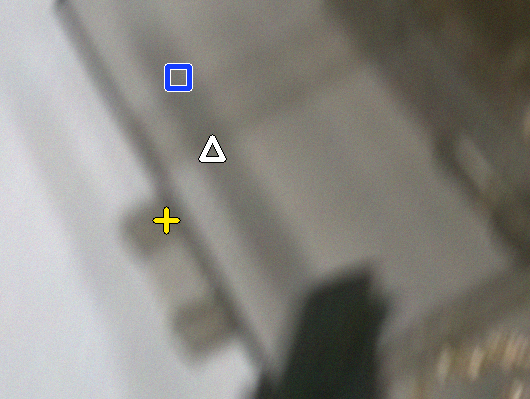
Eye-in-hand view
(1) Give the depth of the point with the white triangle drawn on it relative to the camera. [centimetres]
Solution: approx. 23.2 cm
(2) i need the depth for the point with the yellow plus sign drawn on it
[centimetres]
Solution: approx. 15.9 cm
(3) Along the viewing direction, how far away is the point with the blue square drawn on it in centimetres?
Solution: approx. 24.8 cm
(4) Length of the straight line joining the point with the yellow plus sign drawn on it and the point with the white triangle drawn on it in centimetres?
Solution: approx. 7.5 cm
